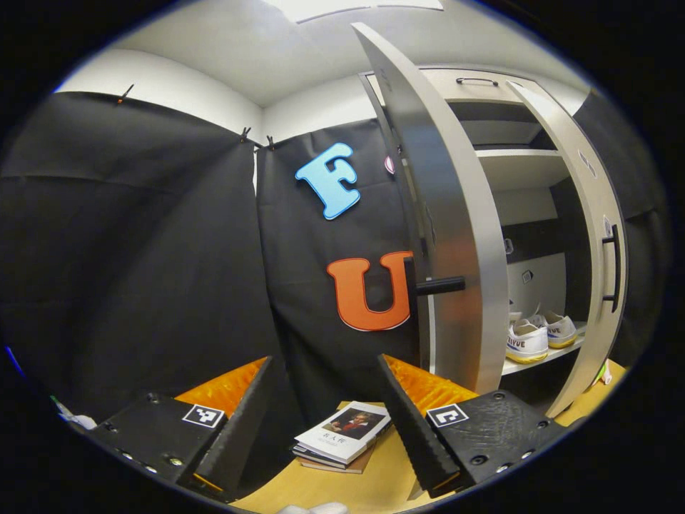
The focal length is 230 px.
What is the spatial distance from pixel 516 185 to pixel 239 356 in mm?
1075

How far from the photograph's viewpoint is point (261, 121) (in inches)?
56.37

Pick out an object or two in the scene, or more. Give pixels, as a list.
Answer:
- bench [370,485]

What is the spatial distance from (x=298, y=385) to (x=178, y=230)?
88.8 cm

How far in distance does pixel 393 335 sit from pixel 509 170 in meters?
0.734

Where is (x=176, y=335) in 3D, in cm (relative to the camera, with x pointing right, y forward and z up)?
(-47.2, 48.7, -25.3)

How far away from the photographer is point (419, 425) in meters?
0.062

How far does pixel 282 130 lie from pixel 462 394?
1787 millimetres

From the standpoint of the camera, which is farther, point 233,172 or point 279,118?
point 279,118

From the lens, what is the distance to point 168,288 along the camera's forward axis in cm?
50.0

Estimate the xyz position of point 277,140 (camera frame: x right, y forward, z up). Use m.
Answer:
(-0.313, 0.962, 0.656)

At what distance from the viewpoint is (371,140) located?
0.872 meters

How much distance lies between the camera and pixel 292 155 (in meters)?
0.933

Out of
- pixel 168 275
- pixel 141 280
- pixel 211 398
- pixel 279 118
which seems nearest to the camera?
pixel 211 398

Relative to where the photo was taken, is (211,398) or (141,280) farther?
(141,280)

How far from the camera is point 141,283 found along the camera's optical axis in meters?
0.426

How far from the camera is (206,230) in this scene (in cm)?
65.0

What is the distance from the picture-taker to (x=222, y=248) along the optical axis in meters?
0.701
